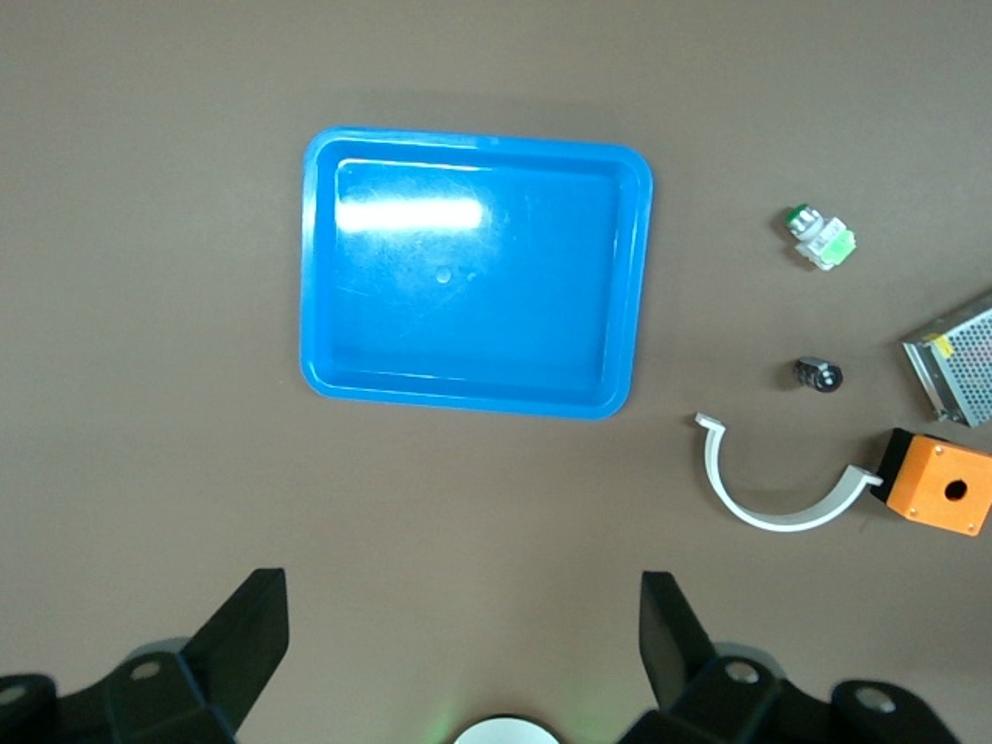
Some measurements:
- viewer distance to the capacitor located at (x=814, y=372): 57.3 centimetres
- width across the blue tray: 33.0 centimetres
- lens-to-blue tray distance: 61.0 centimetres
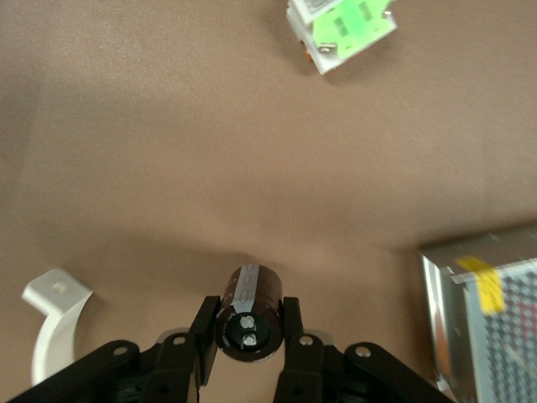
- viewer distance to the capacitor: 13.6 centimetres
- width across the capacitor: 2.6 centimetres
